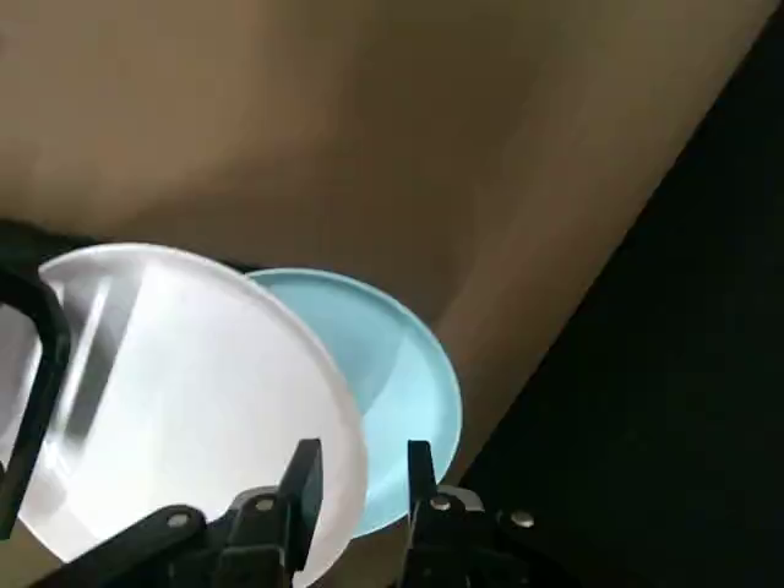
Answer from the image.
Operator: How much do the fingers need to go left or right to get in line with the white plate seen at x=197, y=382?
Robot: left 0.076 meters
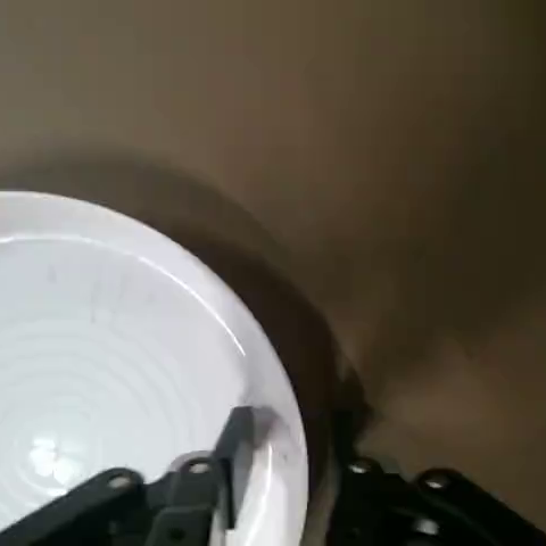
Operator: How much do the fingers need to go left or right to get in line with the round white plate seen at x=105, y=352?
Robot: left 0.066 meters
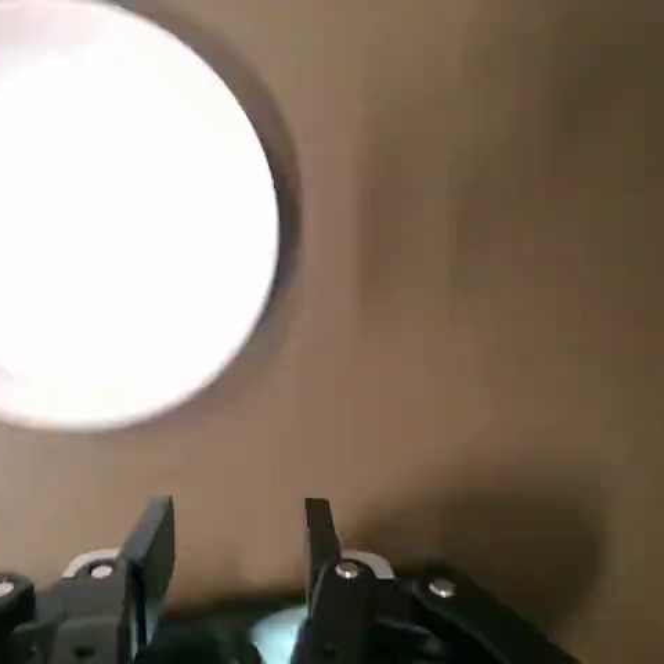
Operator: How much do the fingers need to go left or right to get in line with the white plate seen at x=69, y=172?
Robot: left 0.085 meters
